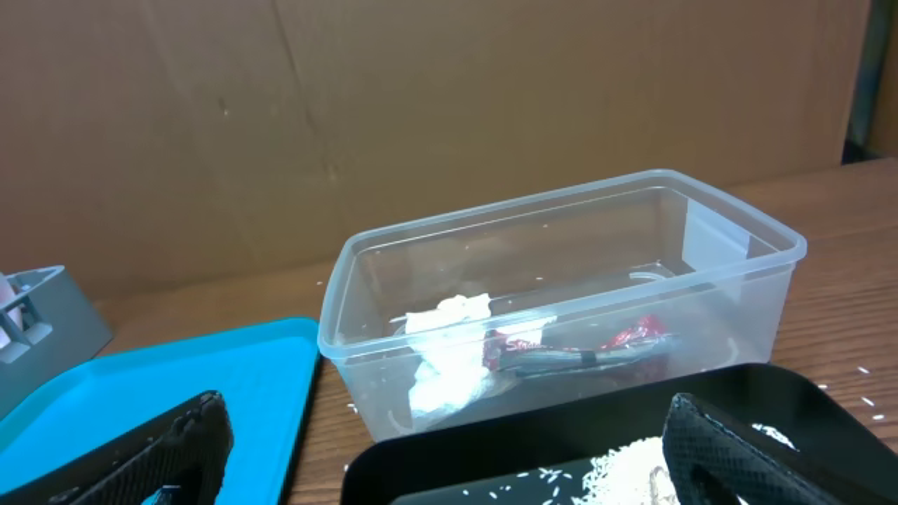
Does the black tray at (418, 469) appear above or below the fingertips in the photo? below
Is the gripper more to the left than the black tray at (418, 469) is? no
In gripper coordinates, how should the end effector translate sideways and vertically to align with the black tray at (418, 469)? left: 1.7 cm, down: 16.6 cm
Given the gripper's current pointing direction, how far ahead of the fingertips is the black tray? 12.5 cm
